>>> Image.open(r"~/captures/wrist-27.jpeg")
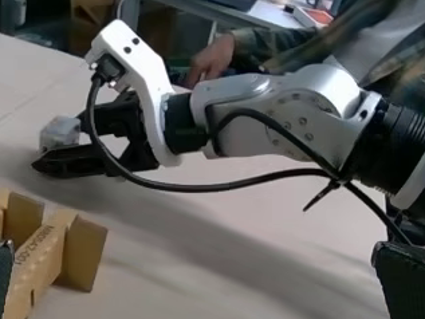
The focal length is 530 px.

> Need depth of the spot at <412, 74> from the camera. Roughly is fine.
Its depth is about 35 inches.
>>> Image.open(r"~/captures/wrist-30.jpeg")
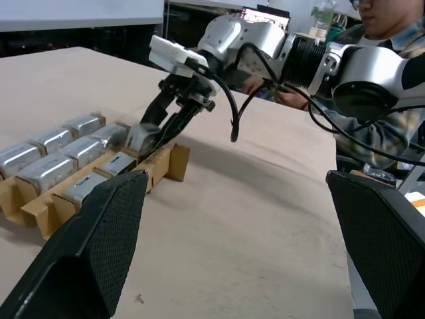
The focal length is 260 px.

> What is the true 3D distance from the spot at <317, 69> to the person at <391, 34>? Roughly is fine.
Roughly 28 inches.
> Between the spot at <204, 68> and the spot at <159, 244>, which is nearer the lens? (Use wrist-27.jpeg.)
Pretty sure it's the spot at <159, 244>.
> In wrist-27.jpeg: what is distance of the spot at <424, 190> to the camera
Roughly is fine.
14 inches, roughly.
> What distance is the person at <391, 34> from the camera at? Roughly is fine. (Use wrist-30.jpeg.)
Close to 31 inches.
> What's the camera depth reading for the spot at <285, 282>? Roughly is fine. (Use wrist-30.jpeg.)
10 inches, roughly.
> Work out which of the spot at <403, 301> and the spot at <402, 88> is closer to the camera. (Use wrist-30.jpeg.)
The spot at <403, 301>, by the look of it.
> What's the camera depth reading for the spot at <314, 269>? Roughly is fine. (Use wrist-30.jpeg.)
That's 11 inches.
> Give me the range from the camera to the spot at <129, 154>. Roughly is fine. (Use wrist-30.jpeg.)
13 inches from the camera.
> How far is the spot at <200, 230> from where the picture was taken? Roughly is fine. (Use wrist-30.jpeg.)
Estimated at 11 inches.
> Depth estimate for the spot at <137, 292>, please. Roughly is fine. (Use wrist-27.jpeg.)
Its depth is about 14 inches.
